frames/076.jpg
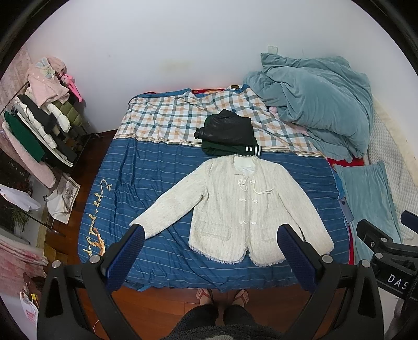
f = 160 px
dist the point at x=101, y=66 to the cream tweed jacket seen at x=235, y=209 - 175 cm.
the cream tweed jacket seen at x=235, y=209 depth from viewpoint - 75 cm.
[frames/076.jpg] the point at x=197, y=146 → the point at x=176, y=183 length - 28 cm.
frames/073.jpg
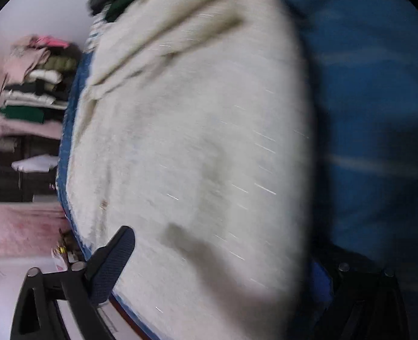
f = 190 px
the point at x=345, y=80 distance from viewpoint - 7 cm.
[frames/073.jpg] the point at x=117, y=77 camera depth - 25 cm.
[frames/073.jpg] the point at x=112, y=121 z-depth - 25 cm.
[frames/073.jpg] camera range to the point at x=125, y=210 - 20 cm.
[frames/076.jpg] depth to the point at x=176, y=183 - 84 cm.
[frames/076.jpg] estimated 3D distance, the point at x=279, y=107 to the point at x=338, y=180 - 62 cm.
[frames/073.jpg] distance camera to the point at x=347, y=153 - 8 cm.
